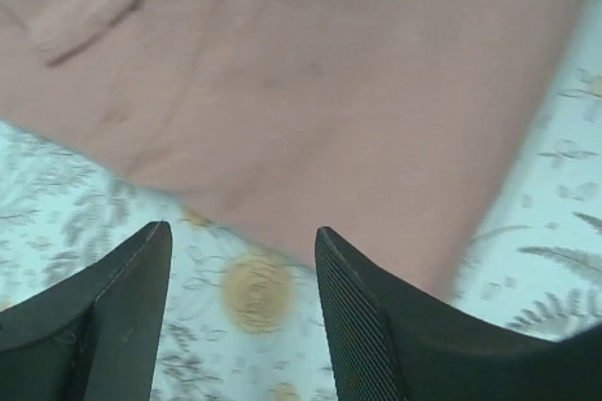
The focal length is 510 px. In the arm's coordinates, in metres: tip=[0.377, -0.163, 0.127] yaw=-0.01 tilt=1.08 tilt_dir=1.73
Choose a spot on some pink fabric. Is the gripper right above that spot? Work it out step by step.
Pink fabric: pixel (298, 45)
Where the gripper would land: (308, 248)
Offset right in the picture ≈ -0.002 m
Offset up in the picture ≈ 0.107 m
Picture right, in the arm's axes = (cos(yaw), sin(yaw)) = (cos(-0.01), sin(-0.01)) = (1.000, -0.010)
Picture up, in the arm's axes = (-sin(yaw), cos(yaw)) = (0.010, 1.000)
Move = offset right · picture right + offset up · picture up = -0.002 · (1.000, -0.010) + 0.107 · (0.010, 1.000) = (-0.001, 0.107) m
Goal = tip + move = (0.377, -0.163) + (-0.001, 0.107) = (0.376, -0.056) m
Distance to move = √((-0.001)² + 0.107²) = 0.107 m
Lined up (within 0.02 m)? 0.107 ≥ 0.02, so no
